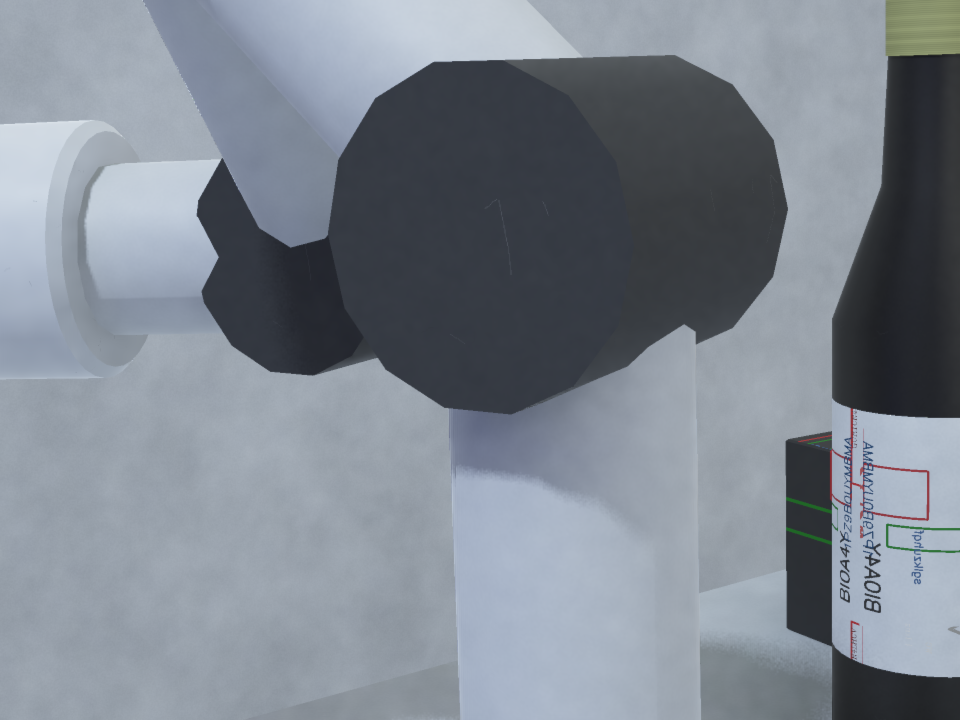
Prompt: Is the distance from the camera to point column 457, row 298 smaller than the distance from the camera to point column 69, row 225? True or false?
Response: True.

Prompt: am i right that point column 75, row 393 is further from camera than point column 546, row 130
True or false?
Response: True.

Prompt: whats closer to the camera point column 588, row 153 or point column 315, row 627
Response: Point column 588, row 153.

Prompt: Give me the depth of point column 795, row 469.
Response: 63.0 centimetres.

Prompt: Next, the distance between point column 795, row 469 and point column 546, row 130.
Response: 37.9 centimetres.

